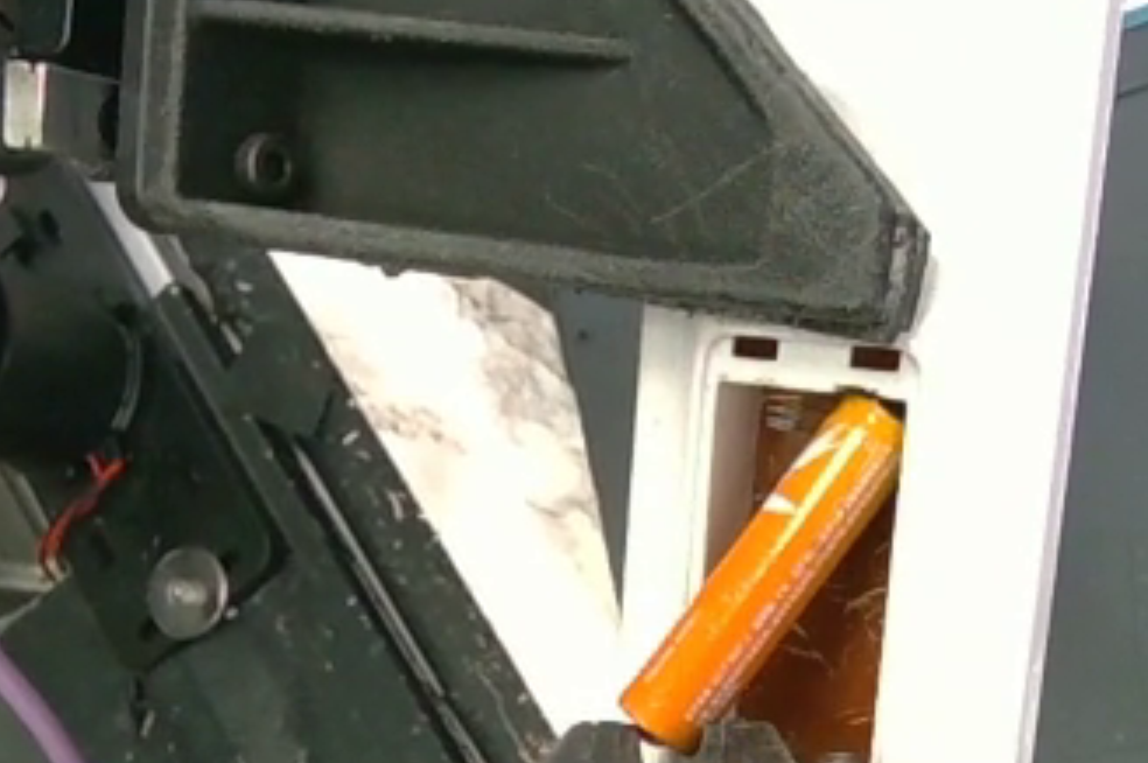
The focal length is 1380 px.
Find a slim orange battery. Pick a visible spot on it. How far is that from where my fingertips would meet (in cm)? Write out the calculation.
Where the fingertips would meet: at (673, 753), depth ≈ 14.9 cm
Slim orange battery: at (841, 477), depth ≈ 14.2 cm
Ahead = object depth − fingertip depth = 14.2 − 14.9 = -0.7 cm
Right of the fingertips ≈ 1.8 cm
Down from the fingertips ≈ -2.9 cm
Distance = √(ahead² + right² + down²) = √((-0.7)² + 1.8² + (-2.9)²) = 3.5 cm
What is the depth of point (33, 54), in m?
0.153
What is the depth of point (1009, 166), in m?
0.135
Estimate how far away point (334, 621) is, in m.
0.435
